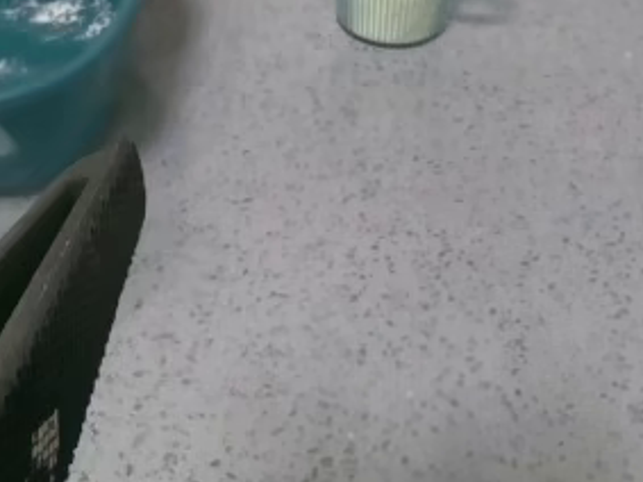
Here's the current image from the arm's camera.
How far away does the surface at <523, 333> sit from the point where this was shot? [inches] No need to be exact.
12 inches
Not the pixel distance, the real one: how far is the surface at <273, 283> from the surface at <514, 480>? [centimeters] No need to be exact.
13 centimeters
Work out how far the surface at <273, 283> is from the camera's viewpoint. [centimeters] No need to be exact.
33 centimeters
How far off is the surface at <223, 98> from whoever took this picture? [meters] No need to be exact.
0.42 meters
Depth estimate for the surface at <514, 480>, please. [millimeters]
275 millimeters
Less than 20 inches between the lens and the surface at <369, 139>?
yep
